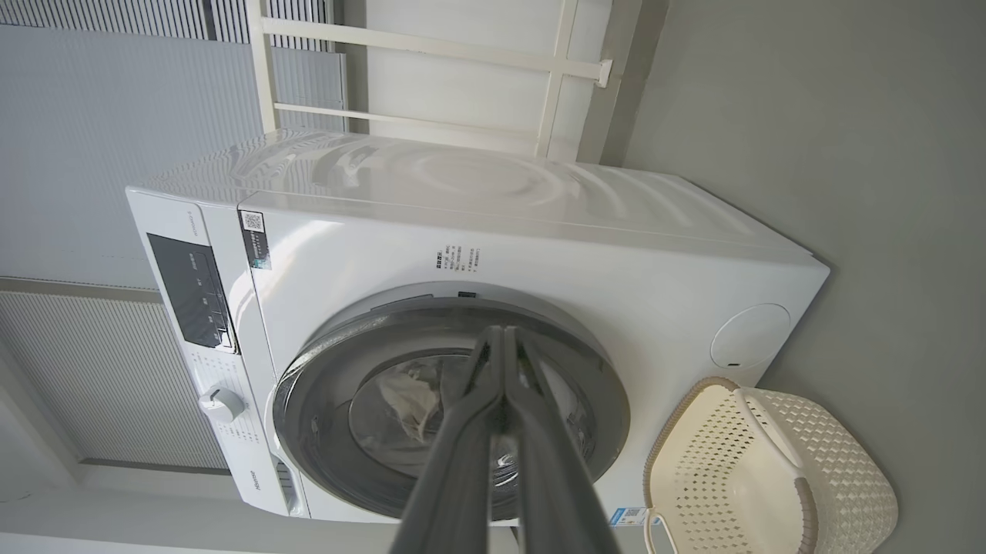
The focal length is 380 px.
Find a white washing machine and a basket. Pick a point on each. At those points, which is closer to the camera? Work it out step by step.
White washing machine: pixel (347, 247), depth ≈ 38.6 cm
Basket: pixel (765, 483), depth ≈ 52.9 cm
Comparison: 38.6 < 52.9
Closer: white washing machine
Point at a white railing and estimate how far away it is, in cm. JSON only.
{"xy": [556, 64], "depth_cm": 96.1}
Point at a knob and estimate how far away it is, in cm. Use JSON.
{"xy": [220, 405], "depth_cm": 48.8}
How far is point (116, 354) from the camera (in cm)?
137.5
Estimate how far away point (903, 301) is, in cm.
36.7
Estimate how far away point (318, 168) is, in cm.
47.5
